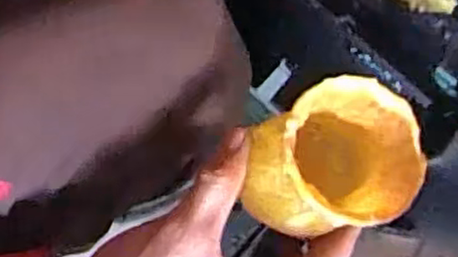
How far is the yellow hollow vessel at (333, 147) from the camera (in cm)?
29.7
